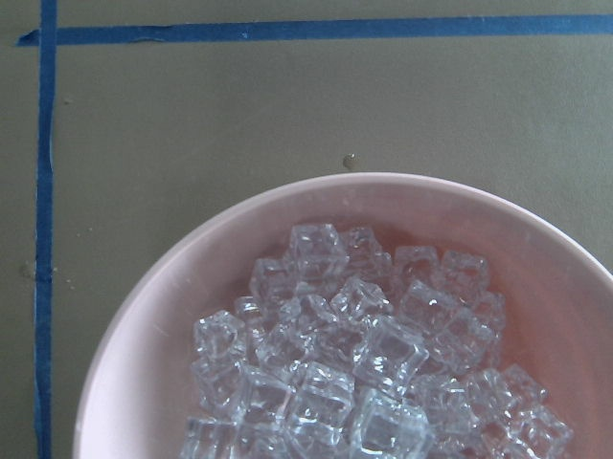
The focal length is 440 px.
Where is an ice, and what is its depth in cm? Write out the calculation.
Location: (390, 354)
Opposite edges: (371, 384), (407, 328)
Apparent span = √((407 - 371)² + (384 - 328)²) = 67 px
True span ≈ 3.0 cm
Depth = focal length · true span / apparent span = 440 · 3.0 / 67 = 19.7 cm
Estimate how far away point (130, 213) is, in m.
0.250
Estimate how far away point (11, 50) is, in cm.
25.4
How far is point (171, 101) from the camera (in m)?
0.248
